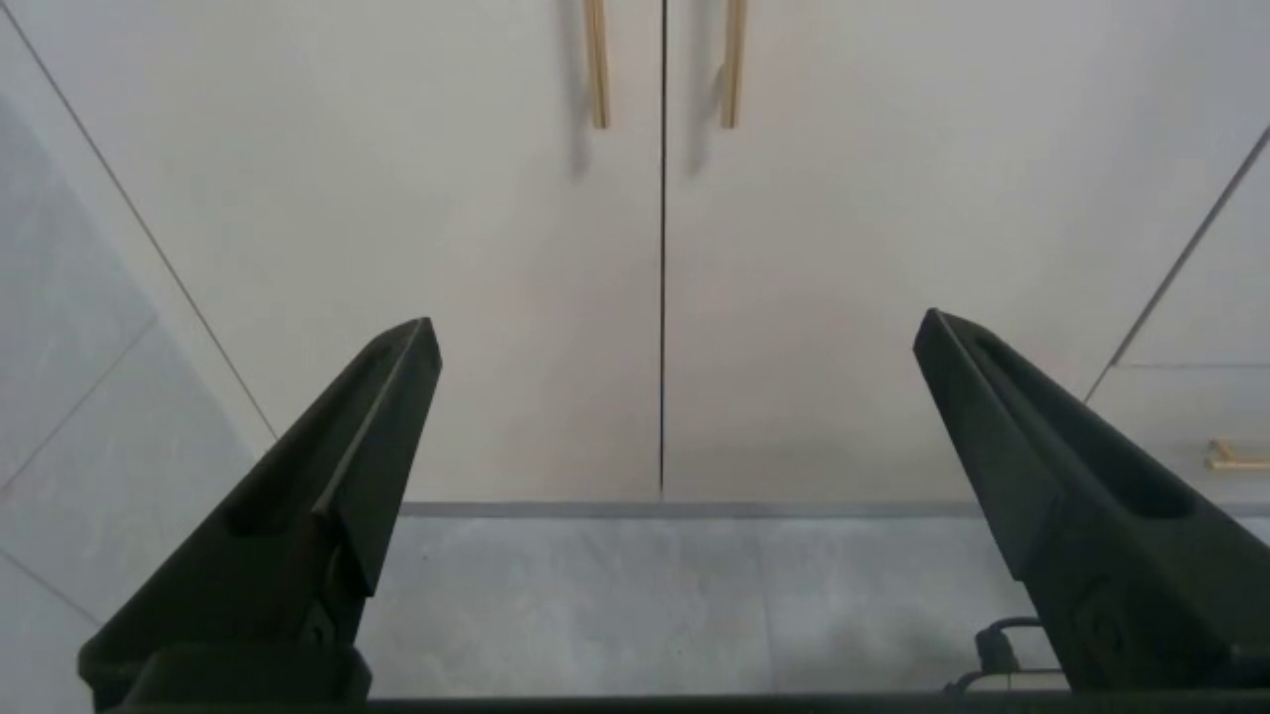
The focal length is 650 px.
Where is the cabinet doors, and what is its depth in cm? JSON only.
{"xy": [834, 278], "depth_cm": 48.0}
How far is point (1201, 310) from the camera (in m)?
0.509
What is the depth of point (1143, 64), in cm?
37.4
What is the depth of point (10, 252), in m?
0.407
